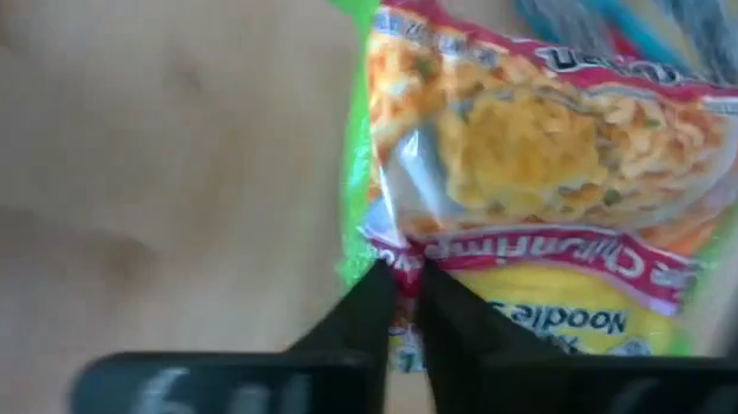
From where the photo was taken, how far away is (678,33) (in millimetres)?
133

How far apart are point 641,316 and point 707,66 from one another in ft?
0.304

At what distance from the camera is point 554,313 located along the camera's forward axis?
0.109 meters

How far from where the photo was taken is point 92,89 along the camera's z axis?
0.098m

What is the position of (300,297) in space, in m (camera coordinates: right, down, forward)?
(-0.022, 0.029, 0.123)

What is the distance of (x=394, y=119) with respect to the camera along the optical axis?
8.1 centimetres

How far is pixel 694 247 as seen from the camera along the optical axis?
4.34 inches

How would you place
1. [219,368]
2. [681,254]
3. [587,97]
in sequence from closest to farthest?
[219,368] < [587,97] < [681,254]

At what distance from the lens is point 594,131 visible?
85 mm

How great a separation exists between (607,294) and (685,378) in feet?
0.288

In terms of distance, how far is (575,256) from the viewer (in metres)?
0.107

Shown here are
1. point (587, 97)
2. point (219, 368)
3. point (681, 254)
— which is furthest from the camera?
point (681, 254)

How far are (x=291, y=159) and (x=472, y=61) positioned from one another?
0.059 m

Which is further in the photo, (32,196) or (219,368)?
(32,196)

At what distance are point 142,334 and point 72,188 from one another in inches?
1.79

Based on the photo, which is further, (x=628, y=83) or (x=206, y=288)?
(x=206, y=288)

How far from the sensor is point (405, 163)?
8.4cm

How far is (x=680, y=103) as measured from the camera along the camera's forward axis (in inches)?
3.55

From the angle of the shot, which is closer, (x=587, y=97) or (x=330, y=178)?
(x=587, y=97)

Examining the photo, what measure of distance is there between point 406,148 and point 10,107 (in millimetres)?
98

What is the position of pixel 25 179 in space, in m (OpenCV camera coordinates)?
(-0.088, -0.007, 0.098)

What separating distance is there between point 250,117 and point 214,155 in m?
0.015

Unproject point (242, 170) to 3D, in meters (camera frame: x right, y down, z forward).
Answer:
(-0.037, -0.011, 0.112)
